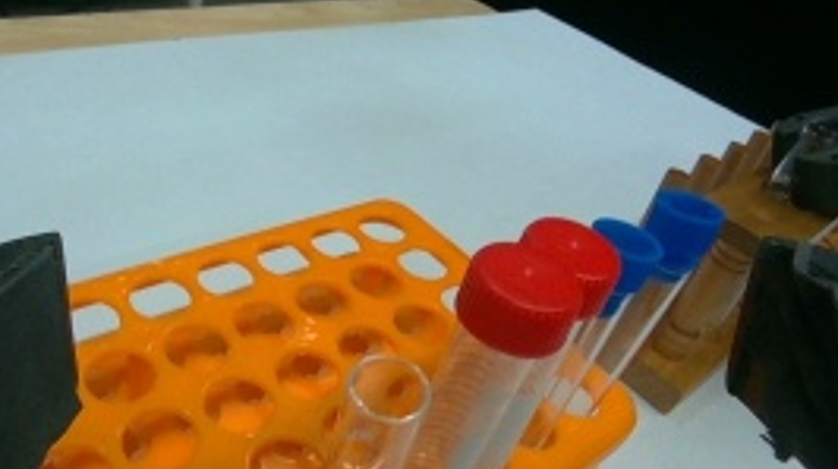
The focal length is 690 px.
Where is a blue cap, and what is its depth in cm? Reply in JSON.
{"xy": [682, 221], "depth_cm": 16.0}
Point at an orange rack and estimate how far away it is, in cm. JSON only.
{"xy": [228, 328], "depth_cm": 19.9}
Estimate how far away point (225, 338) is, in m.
0.196
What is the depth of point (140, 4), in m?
1.987
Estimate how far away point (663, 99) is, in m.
0.570
